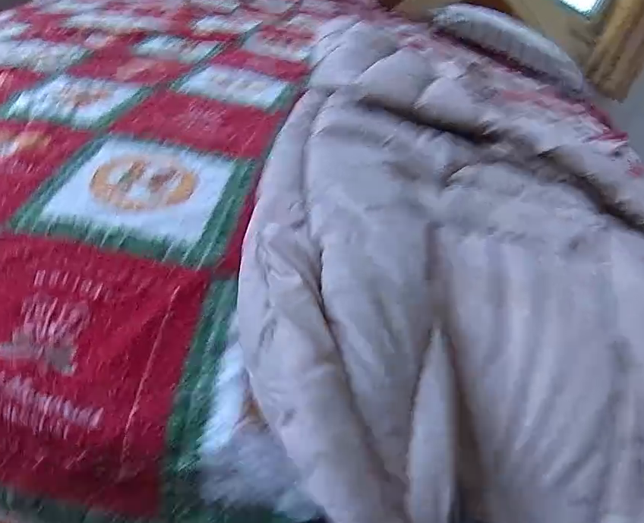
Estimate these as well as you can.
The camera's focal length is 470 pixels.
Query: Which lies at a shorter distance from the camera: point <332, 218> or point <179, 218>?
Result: point <332, 218>
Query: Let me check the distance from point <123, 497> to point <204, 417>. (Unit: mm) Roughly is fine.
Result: 33 mm
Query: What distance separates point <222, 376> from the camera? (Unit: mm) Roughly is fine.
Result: 137 mm
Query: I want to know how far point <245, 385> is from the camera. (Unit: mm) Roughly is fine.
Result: 136 mm
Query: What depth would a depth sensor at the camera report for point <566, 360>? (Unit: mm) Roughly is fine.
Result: 143 mm
